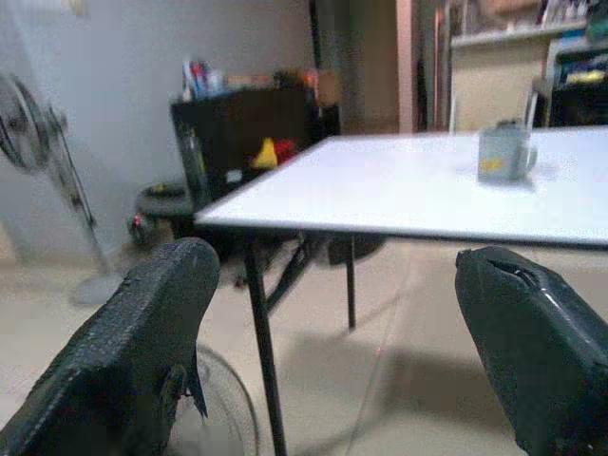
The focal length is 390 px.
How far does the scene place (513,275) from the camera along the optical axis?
76 millimetres

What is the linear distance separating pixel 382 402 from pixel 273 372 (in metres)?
0.397

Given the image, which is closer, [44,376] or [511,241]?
[44,376]

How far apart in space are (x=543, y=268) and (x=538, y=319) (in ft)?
0.042

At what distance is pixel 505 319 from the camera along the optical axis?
8.0cm

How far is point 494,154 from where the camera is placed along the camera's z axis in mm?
622

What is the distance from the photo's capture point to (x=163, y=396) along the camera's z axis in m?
0.069

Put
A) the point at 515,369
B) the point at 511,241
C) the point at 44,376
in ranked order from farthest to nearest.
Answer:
the point at 511,241 → the point at 515,369 → the point at 44,376

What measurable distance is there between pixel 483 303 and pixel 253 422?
30.12 inches

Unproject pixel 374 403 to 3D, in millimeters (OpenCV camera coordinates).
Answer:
(177, 456, 1024)

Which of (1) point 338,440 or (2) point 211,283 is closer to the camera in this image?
(2) point 211,283

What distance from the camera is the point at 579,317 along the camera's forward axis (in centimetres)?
6.7

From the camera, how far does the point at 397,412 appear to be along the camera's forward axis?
988mm

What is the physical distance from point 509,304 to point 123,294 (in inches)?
2.90

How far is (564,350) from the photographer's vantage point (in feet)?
0.215

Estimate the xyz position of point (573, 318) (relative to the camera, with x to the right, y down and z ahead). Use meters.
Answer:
(0.046, 0.015, 0.067)

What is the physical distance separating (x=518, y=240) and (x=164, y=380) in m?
0.460

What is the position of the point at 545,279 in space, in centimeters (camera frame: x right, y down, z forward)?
(4.5, 0.9, 7.4)

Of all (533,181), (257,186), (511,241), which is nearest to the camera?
(511,241)

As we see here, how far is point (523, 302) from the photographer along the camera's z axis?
2.93 inches

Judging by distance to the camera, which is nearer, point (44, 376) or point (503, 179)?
point (44, 376)

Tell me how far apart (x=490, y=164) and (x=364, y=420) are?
2.306ft

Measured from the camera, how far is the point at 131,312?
0.064 meters
